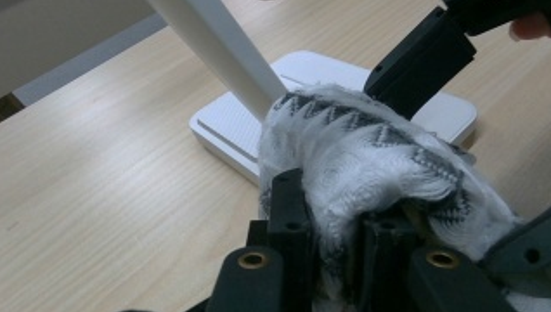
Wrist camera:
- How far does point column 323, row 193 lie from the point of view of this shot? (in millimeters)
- ~85mm
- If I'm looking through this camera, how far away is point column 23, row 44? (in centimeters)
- ~139cm
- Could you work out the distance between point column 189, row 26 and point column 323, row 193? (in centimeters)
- ~8cm
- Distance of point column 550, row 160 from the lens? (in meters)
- ~0.19m
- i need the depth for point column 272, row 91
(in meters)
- ~0.14m
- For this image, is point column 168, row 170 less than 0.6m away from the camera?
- yep
